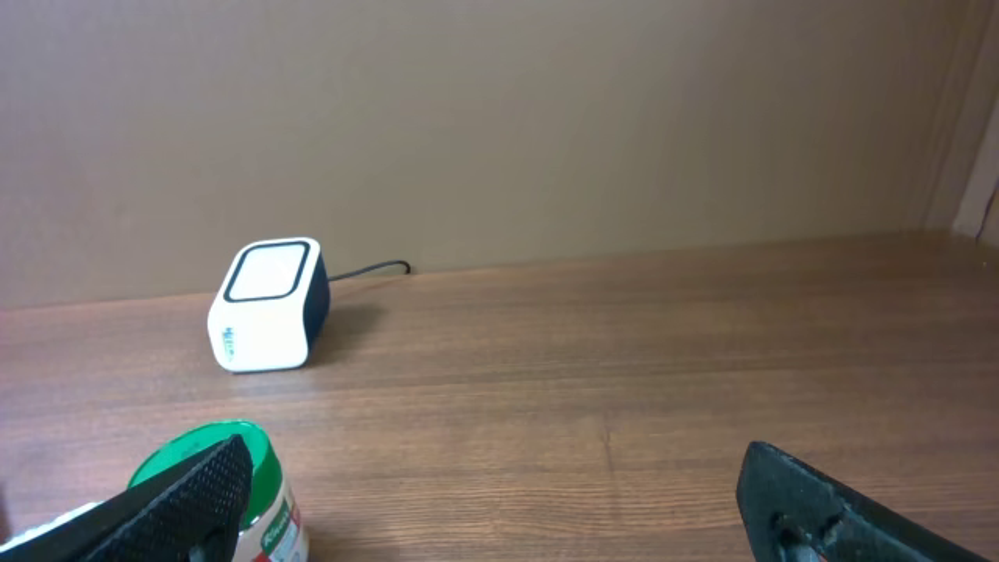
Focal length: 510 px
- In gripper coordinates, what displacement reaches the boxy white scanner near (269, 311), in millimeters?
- Left by 206 millimeters / down by 144 millimeters / forward by 329 millimeters
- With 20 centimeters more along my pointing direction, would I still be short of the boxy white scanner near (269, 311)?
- Yes
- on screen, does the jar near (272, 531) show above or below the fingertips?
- Below
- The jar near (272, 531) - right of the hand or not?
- No
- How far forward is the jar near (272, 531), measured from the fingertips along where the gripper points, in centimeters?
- 10.2 centimeters
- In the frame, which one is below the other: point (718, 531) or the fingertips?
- Point (718, 531)
